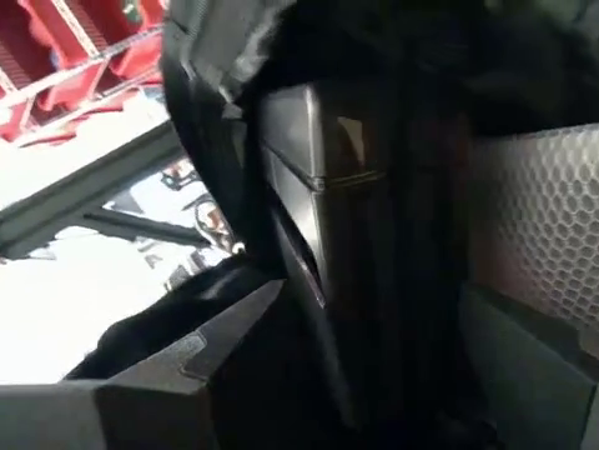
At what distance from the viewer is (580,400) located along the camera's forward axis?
57mm

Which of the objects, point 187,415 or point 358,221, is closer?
point 187,415

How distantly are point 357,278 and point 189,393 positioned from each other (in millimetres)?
52

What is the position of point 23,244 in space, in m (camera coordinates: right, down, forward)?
(-0.244, 0.017, 0.383)

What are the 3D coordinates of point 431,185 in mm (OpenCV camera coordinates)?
(33, -10, 97)

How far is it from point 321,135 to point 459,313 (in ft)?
0.195

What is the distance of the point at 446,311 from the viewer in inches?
4.14

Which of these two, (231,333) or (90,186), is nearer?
(231,333)

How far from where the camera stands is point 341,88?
0.086 m

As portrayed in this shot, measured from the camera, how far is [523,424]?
0.238 feet

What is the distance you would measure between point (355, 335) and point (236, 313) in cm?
3.2

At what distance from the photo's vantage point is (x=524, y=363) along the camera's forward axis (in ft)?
0.234

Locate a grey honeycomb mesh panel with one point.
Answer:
[562,238]

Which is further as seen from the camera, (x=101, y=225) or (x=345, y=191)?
(x=101, y=225)

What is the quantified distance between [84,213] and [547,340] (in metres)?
0.411

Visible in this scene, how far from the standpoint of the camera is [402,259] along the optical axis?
0.322ft

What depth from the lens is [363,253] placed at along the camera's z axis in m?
0.095

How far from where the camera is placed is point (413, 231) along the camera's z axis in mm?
98
